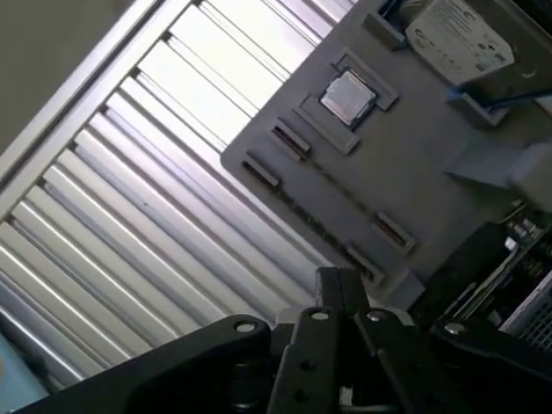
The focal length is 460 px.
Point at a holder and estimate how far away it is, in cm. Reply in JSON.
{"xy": [420, 194], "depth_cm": 36.9}
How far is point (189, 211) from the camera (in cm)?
37.6
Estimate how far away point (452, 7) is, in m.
0.262
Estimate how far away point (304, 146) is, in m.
0.347
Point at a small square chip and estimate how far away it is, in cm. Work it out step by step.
Position in the image: (347, 97)
Endpoints: (331, 82), (363, 114)
Size in the image = √((363 − 331)² + (114 − 82)²) = 45 px
Physical size ≈ 3.5 cm
Depth = focal length × physical size / size in the image = 460 × 3.5 / 45 = 35.8 cm
